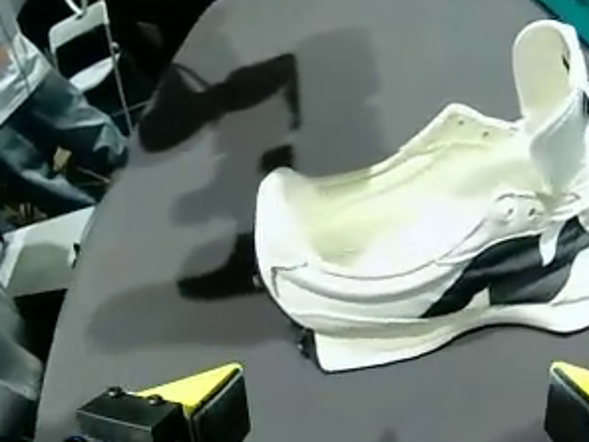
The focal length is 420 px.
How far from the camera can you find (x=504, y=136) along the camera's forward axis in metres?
0.20

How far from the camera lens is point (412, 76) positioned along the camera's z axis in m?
0.45

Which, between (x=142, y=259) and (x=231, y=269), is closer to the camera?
(x=231, y=269)

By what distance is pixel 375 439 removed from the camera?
218mm

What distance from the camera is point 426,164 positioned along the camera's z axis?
22.8 cm

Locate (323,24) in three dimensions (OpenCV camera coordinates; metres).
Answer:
(0.034, -0.307, 0.613)

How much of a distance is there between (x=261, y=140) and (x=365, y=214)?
22.9 centimetres

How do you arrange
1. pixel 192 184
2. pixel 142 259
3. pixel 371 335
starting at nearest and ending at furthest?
1. pixel 371 335
2. pixel 142 259
3. pixel 192 184

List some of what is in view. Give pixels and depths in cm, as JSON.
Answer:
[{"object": "white shoe", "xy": [468, 231], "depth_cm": 17.0}]

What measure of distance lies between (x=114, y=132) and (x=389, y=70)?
1211 mm

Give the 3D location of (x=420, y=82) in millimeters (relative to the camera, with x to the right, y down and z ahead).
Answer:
(135, -155, 434)

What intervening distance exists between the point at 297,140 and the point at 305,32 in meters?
0.28

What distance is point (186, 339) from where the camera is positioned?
0.31 m

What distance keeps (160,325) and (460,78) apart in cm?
38.8

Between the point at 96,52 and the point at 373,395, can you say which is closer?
the point at 373,395

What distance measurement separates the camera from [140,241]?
1.297ft

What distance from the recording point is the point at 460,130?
207 millimetres

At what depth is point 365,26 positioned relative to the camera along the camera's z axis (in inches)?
22.52
